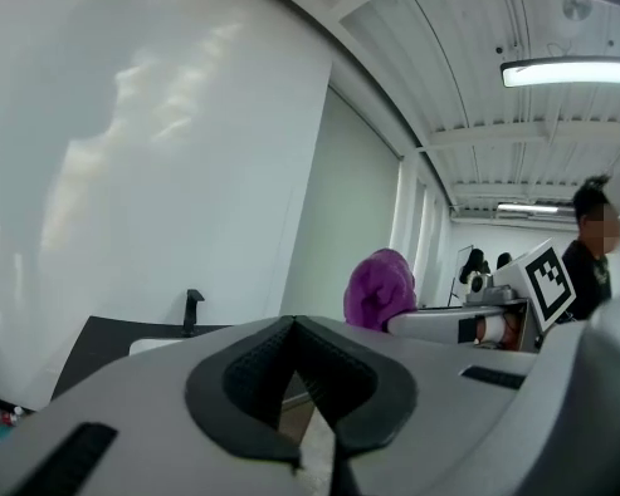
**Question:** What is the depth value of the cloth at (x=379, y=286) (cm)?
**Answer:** About 15.8 cm from the camera.

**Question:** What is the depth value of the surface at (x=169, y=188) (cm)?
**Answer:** About 61.8 cm from the camera.

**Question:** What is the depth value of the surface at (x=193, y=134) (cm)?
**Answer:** About 63.1 cm from the camera.

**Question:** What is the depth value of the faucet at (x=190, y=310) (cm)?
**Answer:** About 64.2 cm from the camera.

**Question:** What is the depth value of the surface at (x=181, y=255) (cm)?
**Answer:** About 70.0 cm from the camera.

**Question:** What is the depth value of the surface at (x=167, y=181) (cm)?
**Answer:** About 60.9 cm from the camera.

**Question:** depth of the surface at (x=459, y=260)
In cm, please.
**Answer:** 380.6 cm, roughly.

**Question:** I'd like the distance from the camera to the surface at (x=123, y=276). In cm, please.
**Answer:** Roughly 55.0 cm from the viewpoint.

